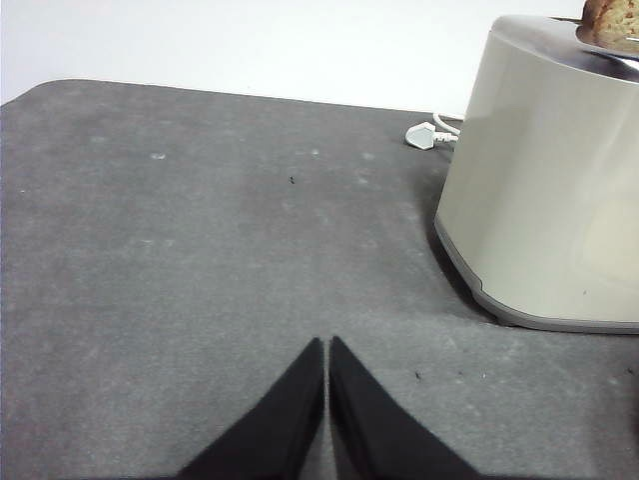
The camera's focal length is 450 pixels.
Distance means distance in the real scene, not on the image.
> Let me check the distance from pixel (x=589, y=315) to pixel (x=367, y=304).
approximately 15 cm
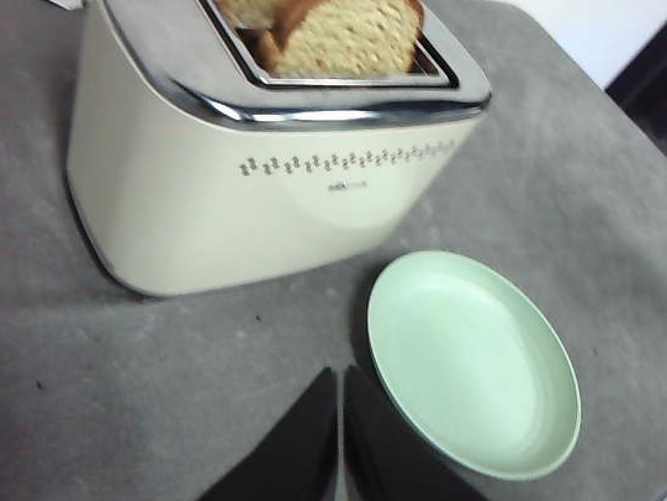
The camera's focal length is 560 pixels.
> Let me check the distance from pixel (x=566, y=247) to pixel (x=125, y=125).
approximately 54 cm
